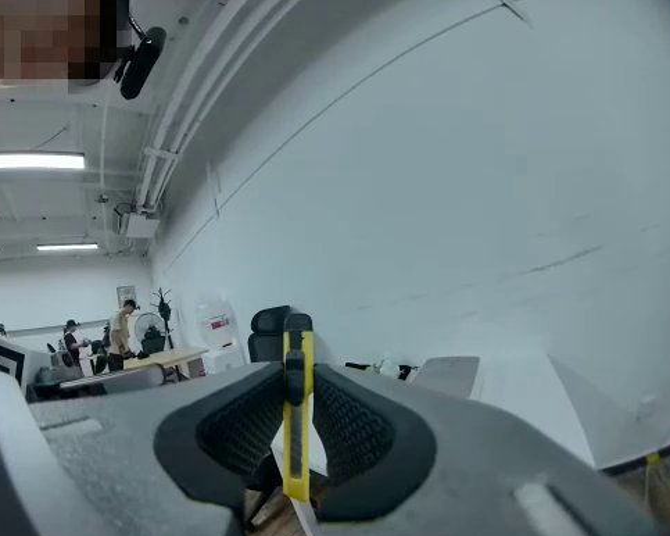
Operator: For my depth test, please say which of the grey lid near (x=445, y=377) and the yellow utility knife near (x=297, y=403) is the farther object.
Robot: The grey lid, by depth.
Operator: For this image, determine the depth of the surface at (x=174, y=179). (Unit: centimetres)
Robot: I'd say 241.4 centimetres.
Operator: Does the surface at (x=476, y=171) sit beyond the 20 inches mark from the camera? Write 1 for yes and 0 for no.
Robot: 1
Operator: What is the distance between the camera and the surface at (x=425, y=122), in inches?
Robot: Approximately 30.5 inches.
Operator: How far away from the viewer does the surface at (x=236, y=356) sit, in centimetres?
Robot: About 159.1 centimetres.
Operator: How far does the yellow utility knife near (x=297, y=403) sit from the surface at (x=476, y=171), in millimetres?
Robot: Looks like 937 millimetres.
